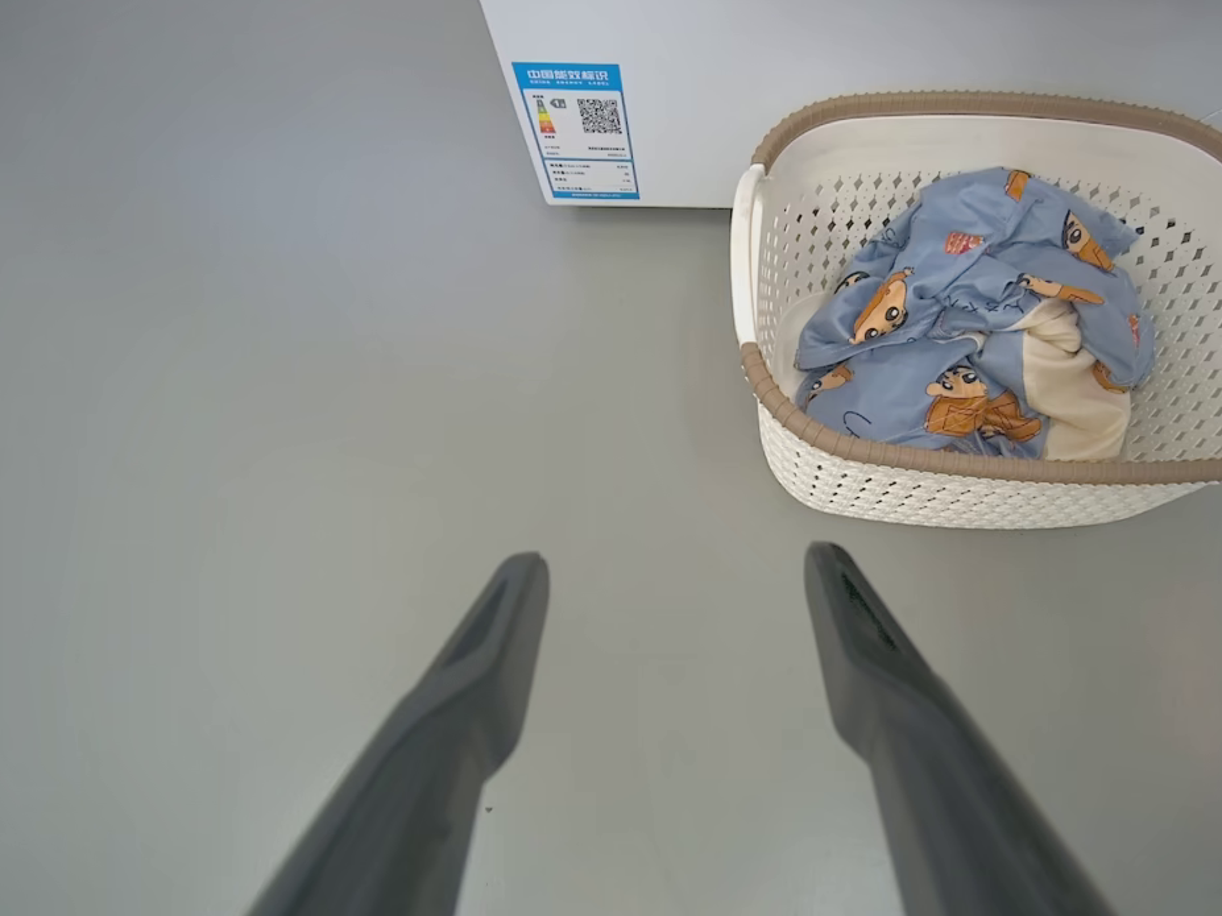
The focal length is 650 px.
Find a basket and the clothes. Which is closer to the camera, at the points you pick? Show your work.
Basket: pixel (1042, 472), depth ≈ 26.2 cm
Clothes: pixel (974, 322), depth ≈ 34.0 cm
Compare the depths: 26.2 < 34.0
Closer to the camera: basket
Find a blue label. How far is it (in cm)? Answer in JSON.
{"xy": [576, 131], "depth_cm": 40.1}
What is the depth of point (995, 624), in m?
0.365
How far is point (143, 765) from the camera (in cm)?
34.8
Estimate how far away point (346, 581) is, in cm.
38.4
